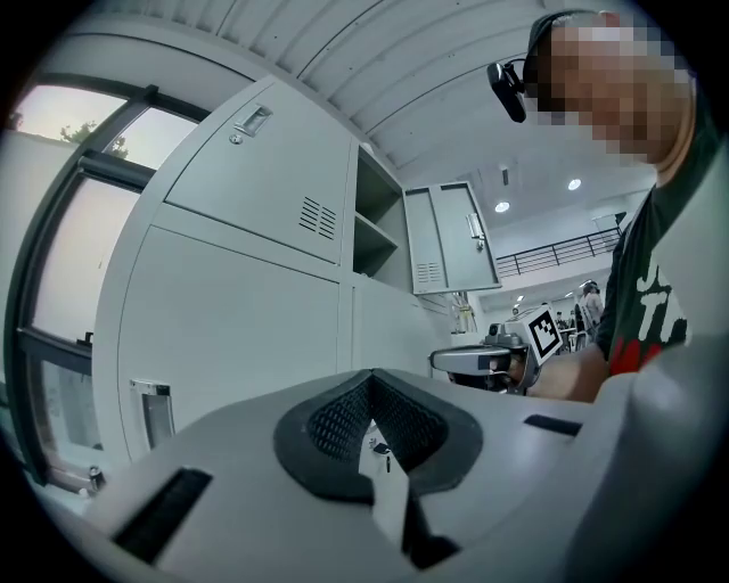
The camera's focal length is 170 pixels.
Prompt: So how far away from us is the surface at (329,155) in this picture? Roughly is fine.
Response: approx. 0.33 m

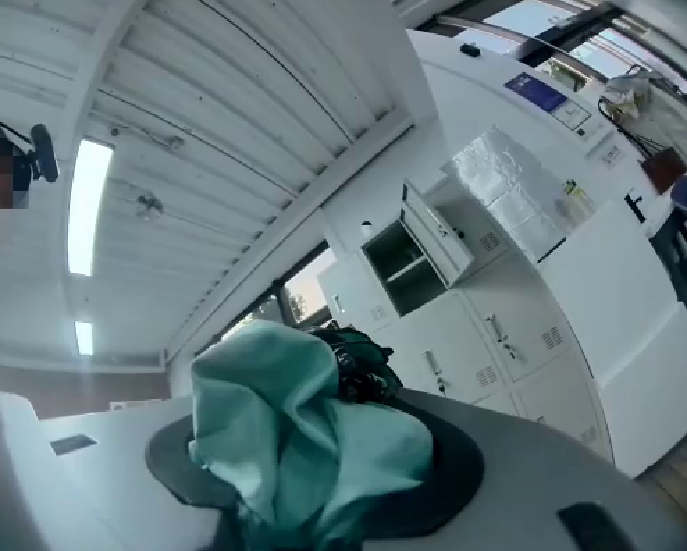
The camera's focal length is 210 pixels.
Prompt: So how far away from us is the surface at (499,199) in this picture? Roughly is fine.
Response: approx. 0.83 m

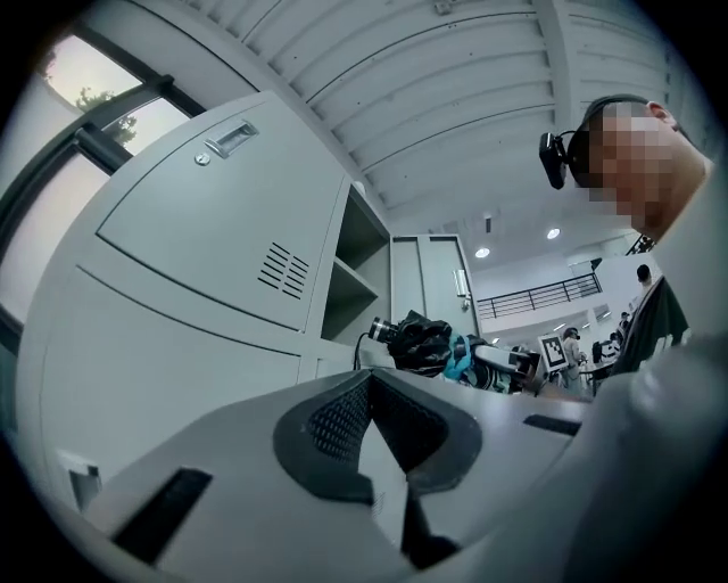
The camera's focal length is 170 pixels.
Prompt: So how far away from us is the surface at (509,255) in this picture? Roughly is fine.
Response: approx. 5.19 m

